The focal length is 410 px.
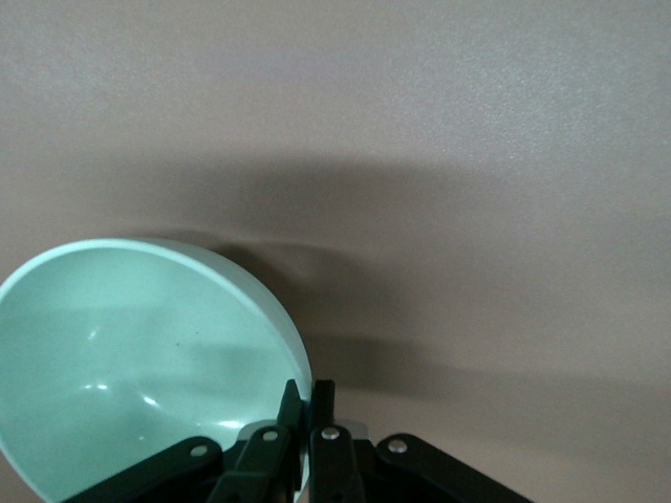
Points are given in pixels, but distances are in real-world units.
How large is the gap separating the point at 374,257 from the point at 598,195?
0.089 m

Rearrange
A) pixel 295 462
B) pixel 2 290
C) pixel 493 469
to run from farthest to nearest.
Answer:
pixel 493 469 → pixel 2 290 → pixel 295 462

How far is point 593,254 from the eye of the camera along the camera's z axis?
0.521 feet

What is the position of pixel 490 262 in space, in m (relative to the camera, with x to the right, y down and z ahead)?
(0.062, 0.004, 0.166)

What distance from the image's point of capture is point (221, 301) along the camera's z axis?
18.2cm

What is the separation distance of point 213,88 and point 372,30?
2.69 inches

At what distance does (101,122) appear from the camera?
0.179 m

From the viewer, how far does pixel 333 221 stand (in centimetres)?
17.3

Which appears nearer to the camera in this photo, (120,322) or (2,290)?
(2,290)

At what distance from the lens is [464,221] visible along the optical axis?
0.538 feet

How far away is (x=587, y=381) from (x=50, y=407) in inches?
9.06

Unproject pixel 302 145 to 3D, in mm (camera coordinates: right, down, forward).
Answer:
(-15, -45, 167)

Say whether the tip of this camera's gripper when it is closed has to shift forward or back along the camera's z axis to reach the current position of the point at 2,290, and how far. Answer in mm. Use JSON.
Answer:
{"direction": "back", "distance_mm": 20}

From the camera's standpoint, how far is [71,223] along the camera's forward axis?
195 millimetres

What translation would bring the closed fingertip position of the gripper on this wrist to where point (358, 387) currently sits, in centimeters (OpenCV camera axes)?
(2.0, 0.3, 2.7)

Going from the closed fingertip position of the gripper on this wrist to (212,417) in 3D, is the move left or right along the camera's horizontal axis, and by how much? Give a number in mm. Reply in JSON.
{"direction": "left", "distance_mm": 50}

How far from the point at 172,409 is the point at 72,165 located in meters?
0.125

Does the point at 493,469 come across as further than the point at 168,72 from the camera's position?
Yes

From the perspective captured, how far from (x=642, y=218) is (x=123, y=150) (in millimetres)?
216

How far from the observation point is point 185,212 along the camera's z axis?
18.3 cm

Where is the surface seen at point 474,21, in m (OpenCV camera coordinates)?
(0.049, -0.084, 0.146)

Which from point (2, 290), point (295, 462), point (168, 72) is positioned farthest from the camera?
point (168, 72)

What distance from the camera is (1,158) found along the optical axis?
19.2 cm

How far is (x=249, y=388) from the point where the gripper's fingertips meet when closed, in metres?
0.042

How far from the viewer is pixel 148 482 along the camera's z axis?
0.316 ft

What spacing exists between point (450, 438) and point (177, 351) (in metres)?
0.136

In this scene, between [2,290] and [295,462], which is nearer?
[295,462]
